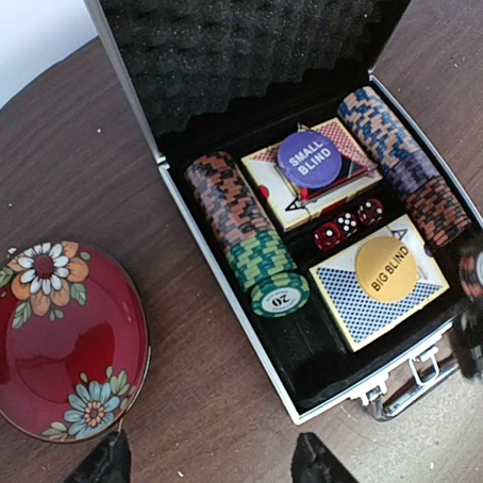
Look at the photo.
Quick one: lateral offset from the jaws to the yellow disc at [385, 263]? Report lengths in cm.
12.0 cm to the right
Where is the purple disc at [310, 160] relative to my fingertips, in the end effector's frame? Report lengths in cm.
7.0 cm to the right; 5.6 cm up; 18.7 cm forward
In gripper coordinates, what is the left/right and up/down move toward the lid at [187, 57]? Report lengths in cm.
1.3 cm to the left; 11.9 cm up
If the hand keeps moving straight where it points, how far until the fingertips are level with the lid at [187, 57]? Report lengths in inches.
5.7 in
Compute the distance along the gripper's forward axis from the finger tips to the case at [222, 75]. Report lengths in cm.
17.5 cm
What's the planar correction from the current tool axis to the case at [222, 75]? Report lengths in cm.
0.7 cm to the right; 11.2 cm up
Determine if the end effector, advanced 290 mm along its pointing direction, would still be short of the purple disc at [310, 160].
no
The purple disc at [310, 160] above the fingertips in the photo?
yes
